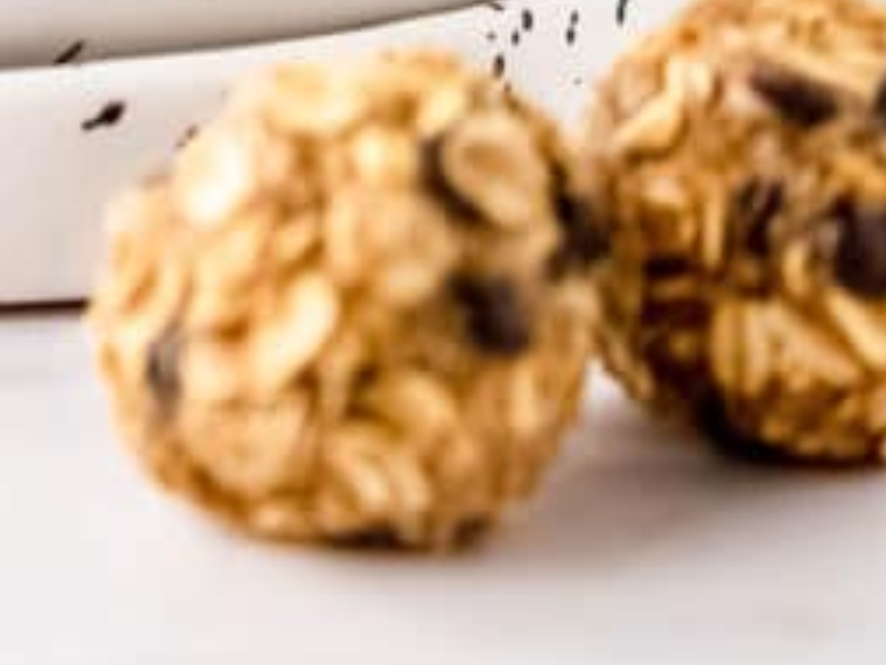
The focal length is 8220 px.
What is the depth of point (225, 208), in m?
0.64
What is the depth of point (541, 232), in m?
0.64
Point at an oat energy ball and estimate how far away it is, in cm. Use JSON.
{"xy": [351, 306], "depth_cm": 63.3}
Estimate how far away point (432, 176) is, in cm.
63.6
